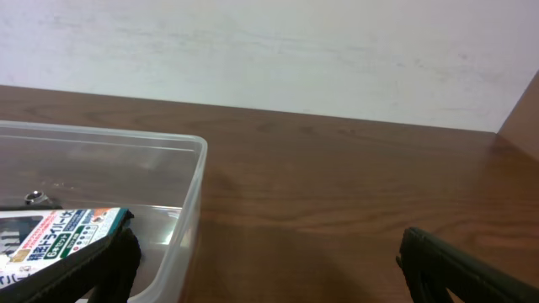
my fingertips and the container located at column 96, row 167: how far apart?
28.6 cm
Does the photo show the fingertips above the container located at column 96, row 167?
no
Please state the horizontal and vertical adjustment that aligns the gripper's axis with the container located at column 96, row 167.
left 19.4 cm / down 7.4 cm
